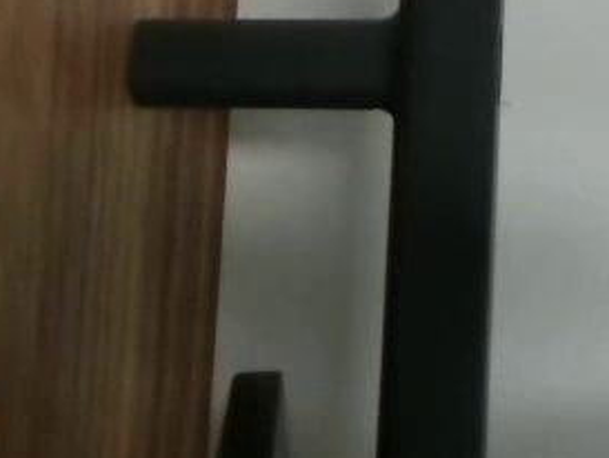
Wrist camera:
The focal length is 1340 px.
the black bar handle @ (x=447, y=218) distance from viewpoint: 7.3 inches.
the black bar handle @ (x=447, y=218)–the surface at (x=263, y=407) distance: 1.5 inches.
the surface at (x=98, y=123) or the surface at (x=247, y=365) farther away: The surface at (x=247, y=365).
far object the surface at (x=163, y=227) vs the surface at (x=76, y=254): The surface at (x=163, y=227).
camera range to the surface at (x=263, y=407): 6.7 inches.
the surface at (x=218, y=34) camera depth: 8.0 inches.
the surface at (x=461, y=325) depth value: 7.3 inches.
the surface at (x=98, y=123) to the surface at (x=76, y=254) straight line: 0.8 inches.
